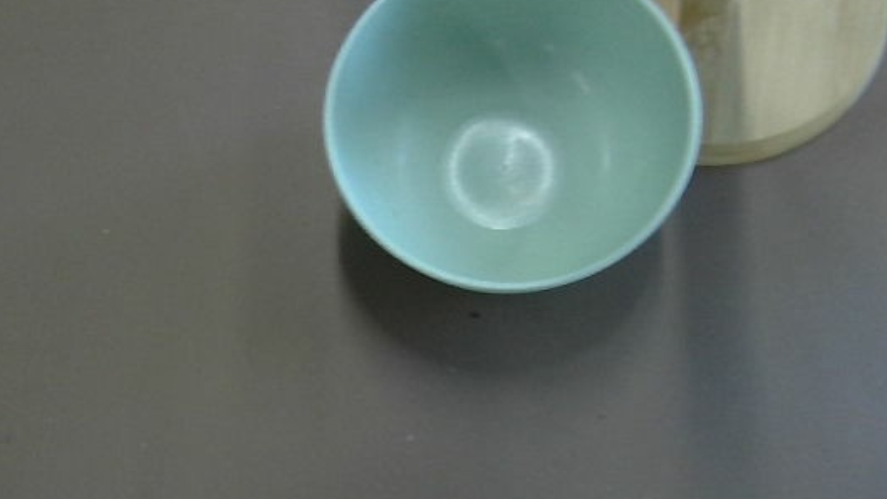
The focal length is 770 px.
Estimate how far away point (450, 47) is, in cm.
31.7
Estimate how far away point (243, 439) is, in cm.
32.6
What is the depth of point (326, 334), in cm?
33.0
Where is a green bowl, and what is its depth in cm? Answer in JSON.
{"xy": [513, 116], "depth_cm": 32.8}
